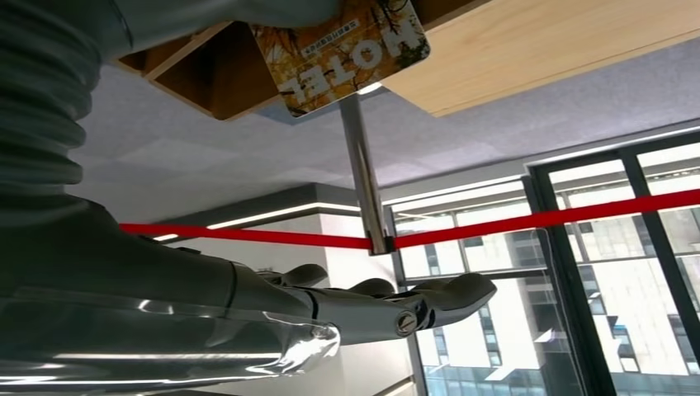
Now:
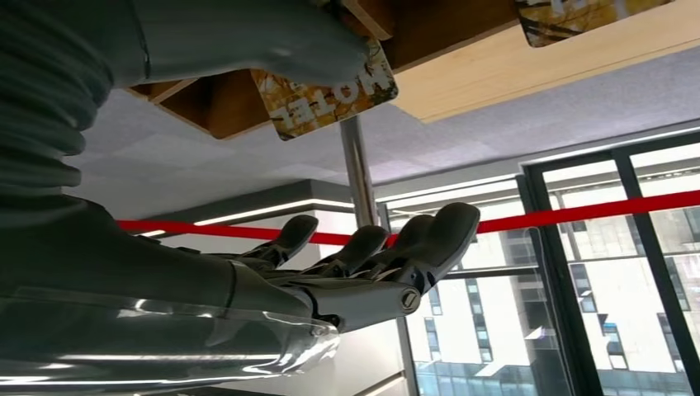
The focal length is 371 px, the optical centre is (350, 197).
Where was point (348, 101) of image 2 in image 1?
[370, 65]
